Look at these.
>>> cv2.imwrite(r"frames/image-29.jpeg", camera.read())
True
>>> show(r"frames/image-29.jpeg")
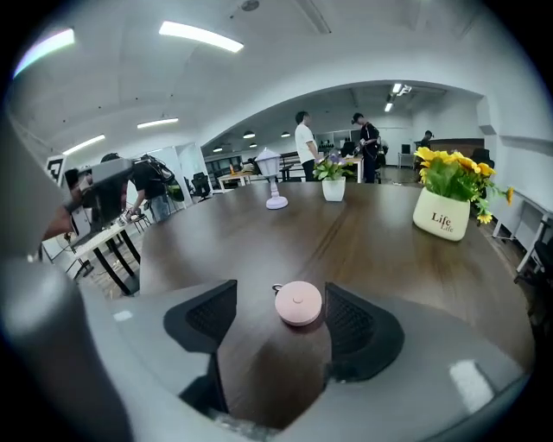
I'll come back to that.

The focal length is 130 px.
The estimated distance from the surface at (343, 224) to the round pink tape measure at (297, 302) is 0.216m.
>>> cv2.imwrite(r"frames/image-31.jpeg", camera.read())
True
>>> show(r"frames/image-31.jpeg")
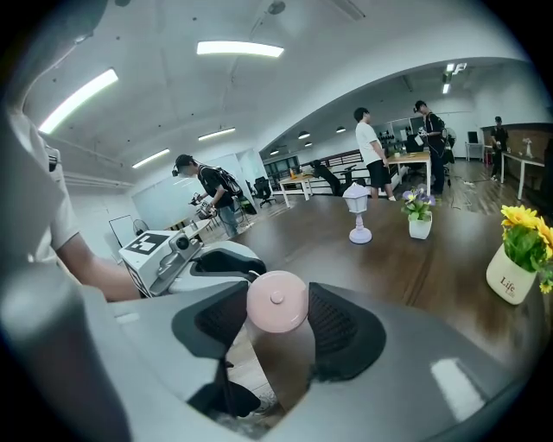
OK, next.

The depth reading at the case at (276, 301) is 0.088m.
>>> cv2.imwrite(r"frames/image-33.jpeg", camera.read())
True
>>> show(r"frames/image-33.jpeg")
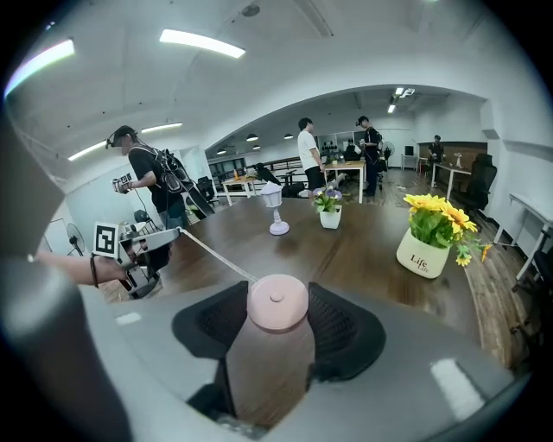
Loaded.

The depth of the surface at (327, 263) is 0.314m.
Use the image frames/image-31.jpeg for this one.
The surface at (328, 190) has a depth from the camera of 2.949m.
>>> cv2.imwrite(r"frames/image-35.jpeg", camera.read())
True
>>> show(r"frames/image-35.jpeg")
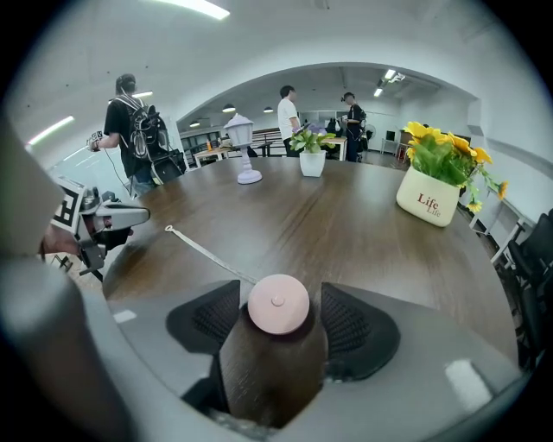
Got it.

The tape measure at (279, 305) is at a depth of 0.087m.
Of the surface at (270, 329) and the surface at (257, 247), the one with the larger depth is the surface at (257, 247).
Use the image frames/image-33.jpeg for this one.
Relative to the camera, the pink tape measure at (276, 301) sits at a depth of 0.094m.
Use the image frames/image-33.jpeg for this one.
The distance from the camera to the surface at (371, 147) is 2.025m.
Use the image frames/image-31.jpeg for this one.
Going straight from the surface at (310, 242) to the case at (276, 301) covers 0.432m.
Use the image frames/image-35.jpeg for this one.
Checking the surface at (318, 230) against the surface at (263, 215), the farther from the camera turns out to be the surface at (263, 215).
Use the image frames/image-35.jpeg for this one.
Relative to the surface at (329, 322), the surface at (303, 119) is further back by 4.499m.
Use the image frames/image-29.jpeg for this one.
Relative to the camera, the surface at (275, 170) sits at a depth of 0.384m.
